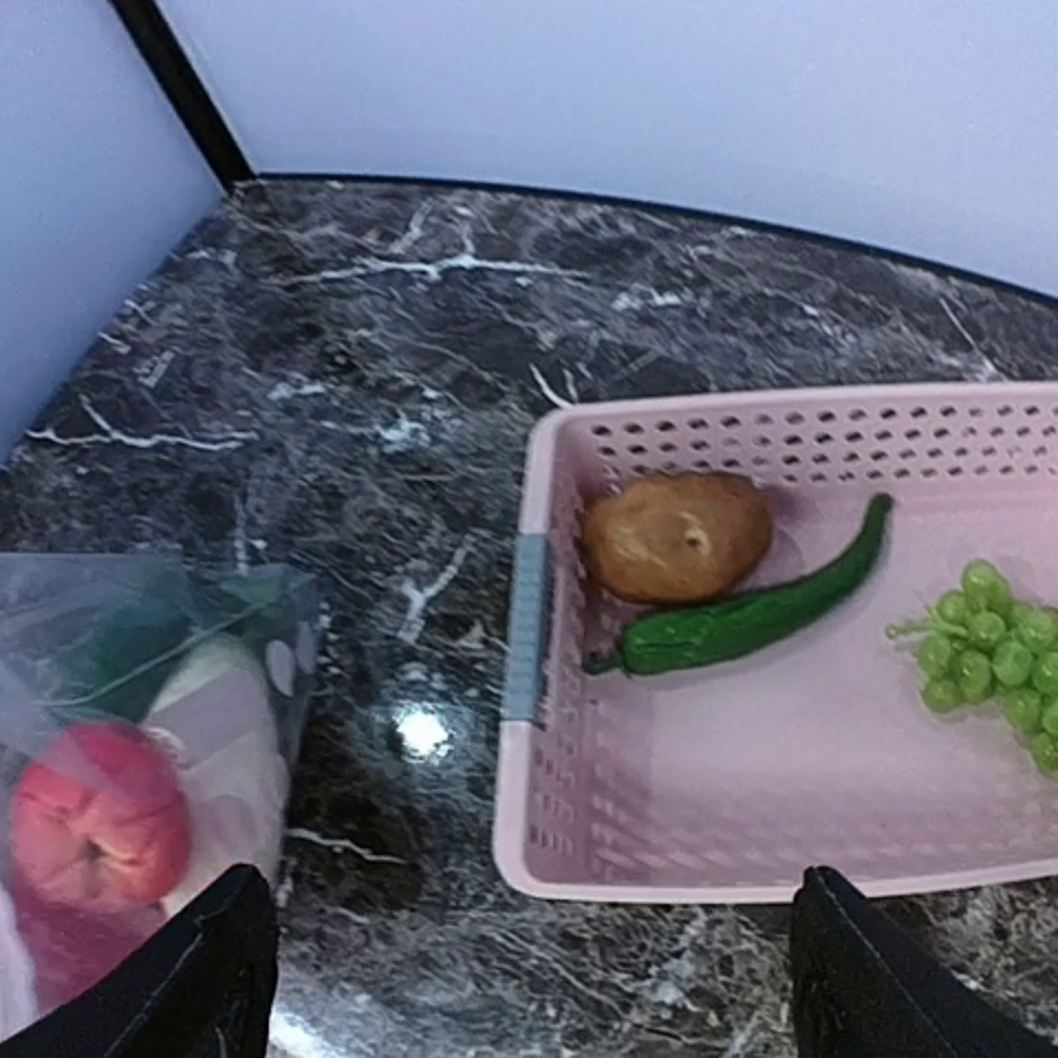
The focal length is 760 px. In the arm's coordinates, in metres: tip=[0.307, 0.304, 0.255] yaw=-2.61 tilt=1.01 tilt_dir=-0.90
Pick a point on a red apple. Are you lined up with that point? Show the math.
Red apple: at (98, 803)
Where the gripper would land, going straight down: (657, 934)
Offset right in the picture ≈ -0.164 m
Offset up in the picture ≈ 0.028 m
Picture right, in the arm's axes = (cos(yaw), sin(yaw)) = (cos(-2.61), sin(-2.61)) = (-0.862, -0.507)
Picture up, in the arm's axes = (-sin(yaw), cos(yaw)) = (0.507, -0.862)
Move = offset right × picture right + offset up × picture up = -0.164 × (-0.862, -0.507) + 0.028 × (0.507, -0.862) = (0.156, 0.059) m
New position = tip + move = (0.307, 0.304) + (0.156, 0.059) = (0.463, 0.363) m
Length of the move = √(0.156² + 0.059²) = 0.167 m
Lined up (within 0.02 m)? 0.167 ≥ 0.02, so no
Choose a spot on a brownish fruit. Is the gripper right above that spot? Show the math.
Brownish fruit: at (671, 541)
Where the gripper would land, going straight down: (657, 934)
Offset right in the picture ≈ 0.020 m
Offset up in the picture ≈ 0.162 m
Picture right, in the arm's axes = (cos(yaw), sin(yaw)) = (cos(-2.61), sin(-2.61)) = (-0.862, -0.507)
Picture up, in the arm's axes = (-sin(yaw), cos(yaw)) = (0.507, -0.862)
Move = offset right × picture right + offset up × picture up = 0.020 × (-0.862, -0.507) + 0.162 × (0.507, -0.862) = (0.065, -0.150) m
New position = tip + move = (0.307, 0.304) + (0.065, -0.150) = (0.372, 0.154) m
Length of the move = √(0.065² + (-0.150)²) = 0.163 m
Lined up (within 0.02 m)? 0.163 ≥ 0.02, so no
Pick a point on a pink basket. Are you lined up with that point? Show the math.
Pink basket: at (679, 787)
Where the gripper would land, going straight down: (657, 934)
Offset right in the picture ≈ 0.013 m
Offset up in the picture ≈ 0.066 m
Picture right, in the arm's axes = (cos(yaw), sin(yaw)) = (cos(-2.61), sin(-2.61)) = (-0.862, -0.507)
Picture up, in the arm's axes = (-sin(yaw), cos(yaw)) = (0.507, -0.862)
Move = offset right × picture right + offset up × picture up = 0.013 × (-0.862, -0.507) + 0.066 × (0.507, -0.862) = (0.022, -0.063) m
New position = tip + move = (0.307, 0.304) + (0.022, -0.063) = (0.329, 0.241) m
Length of the move = √(0.022² + (-0.063)²) = 0.067 m
Lined up (within 0.02 m)? 0.067 ≥ 0.02, so no
